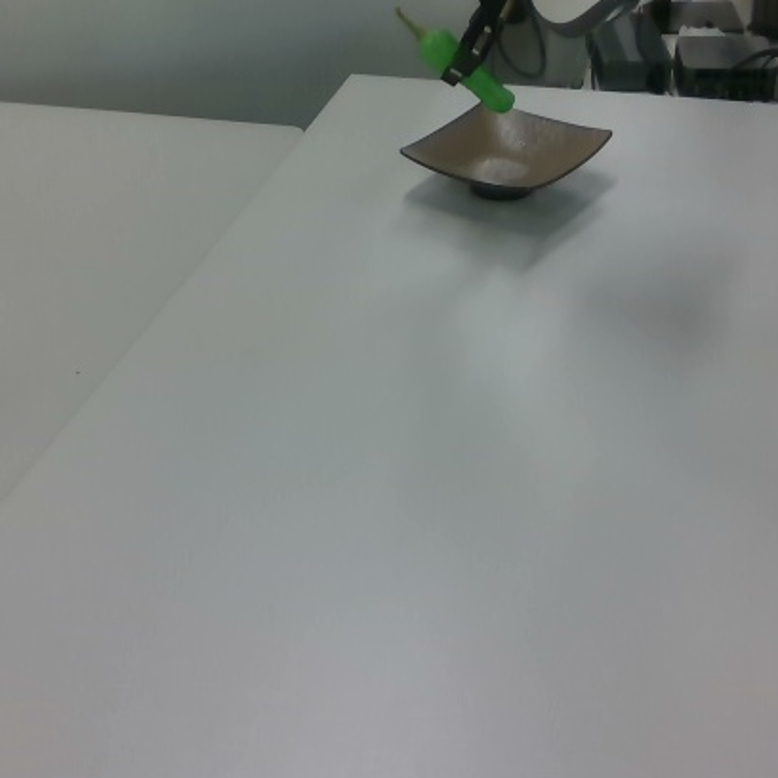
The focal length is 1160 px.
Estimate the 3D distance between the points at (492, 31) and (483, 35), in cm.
1.2
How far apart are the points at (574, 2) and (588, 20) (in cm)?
2.3
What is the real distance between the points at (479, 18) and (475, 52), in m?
0.049
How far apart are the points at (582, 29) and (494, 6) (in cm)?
19.2
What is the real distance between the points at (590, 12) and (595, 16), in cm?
0.7
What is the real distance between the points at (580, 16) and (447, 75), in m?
0.307
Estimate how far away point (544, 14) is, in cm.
116.8
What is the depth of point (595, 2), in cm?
112.8
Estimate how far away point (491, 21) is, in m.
1.342
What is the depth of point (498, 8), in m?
1.325
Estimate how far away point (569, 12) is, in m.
1.146
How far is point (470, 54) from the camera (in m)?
1.357
